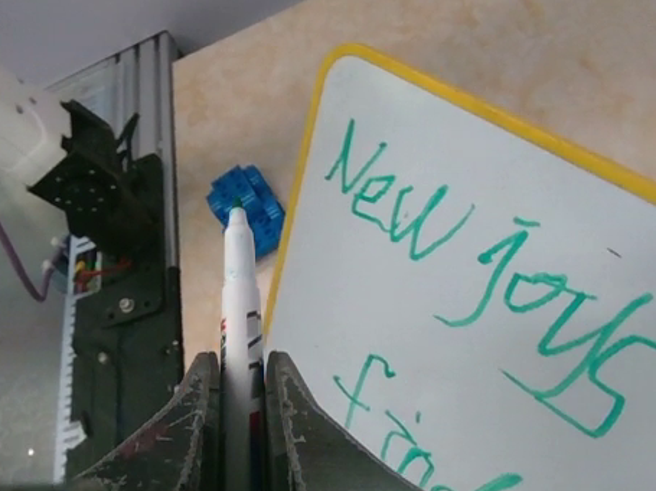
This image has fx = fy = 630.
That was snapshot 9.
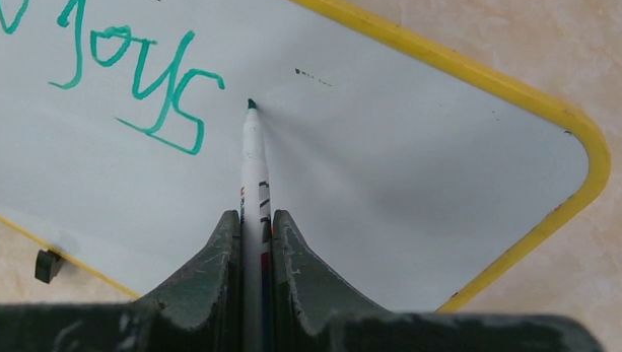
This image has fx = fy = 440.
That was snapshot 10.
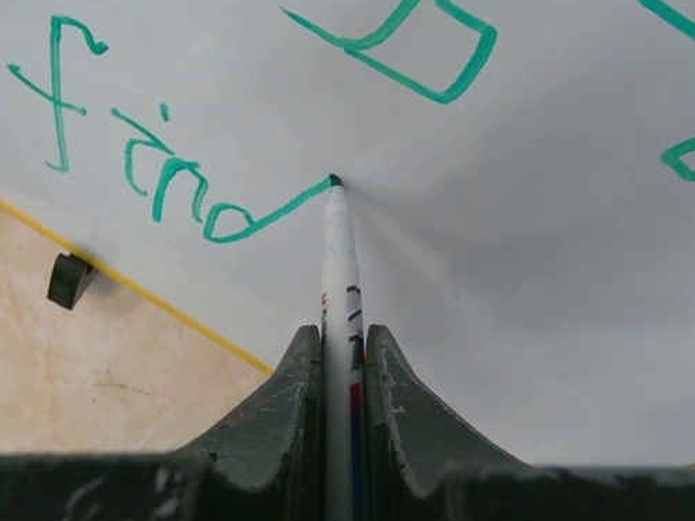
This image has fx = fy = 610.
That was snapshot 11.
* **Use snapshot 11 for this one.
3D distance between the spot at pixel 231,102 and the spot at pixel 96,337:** 18.9 centimeters.
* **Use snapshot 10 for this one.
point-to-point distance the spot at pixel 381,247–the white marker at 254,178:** 8.5 centimeters.
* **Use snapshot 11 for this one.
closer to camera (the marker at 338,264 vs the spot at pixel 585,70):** The spot at pixel 585,70.
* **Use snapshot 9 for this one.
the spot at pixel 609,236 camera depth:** 23.7 centimeters.
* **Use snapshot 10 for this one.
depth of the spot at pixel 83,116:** 22.2 centimeters.
